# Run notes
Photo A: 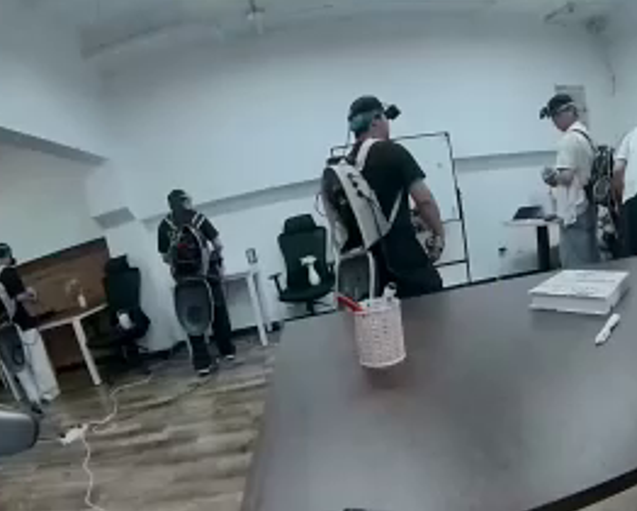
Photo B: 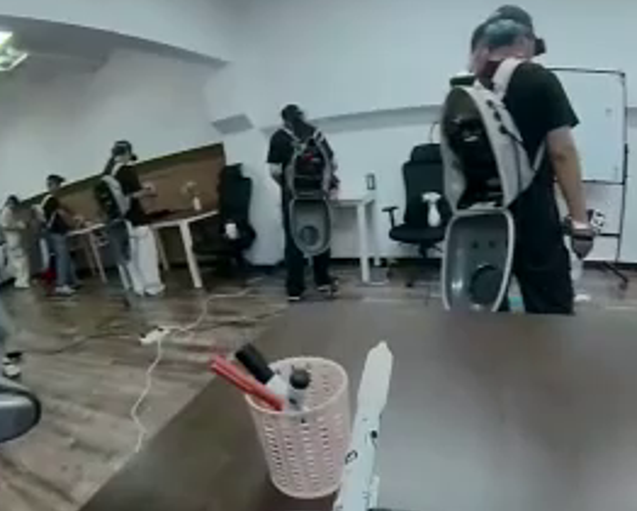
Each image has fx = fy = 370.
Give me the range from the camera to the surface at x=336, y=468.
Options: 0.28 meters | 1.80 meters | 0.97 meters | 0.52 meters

0.28 meters

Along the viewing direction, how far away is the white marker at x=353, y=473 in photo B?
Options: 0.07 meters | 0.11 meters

0.11 meters

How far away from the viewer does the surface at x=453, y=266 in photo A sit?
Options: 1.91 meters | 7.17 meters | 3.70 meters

3.70 meters

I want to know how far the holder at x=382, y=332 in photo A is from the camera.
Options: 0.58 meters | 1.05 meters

0.58 meters

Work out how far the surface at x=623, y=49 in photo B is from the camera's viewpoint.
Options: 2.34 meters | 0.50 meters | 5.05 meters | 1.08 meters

2.34 meters

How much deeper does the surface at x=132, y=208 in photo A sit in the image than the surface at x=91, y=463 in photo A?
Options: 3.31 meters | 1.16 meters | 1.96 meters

1.96 meters

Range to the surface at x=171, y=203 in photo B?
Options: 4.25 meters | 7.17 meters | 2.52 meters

4.25 meters

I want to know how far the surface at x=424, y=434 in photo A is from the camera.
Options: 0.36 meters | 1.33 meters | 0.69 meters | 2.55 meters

0.36 meters

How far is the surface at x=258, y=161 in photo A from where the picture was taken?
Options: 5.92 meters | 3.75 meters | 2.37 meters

3.75 meters

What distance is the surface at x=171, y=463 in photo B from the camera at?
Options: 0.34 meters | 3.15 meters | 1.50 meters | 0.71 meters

0.34 meters

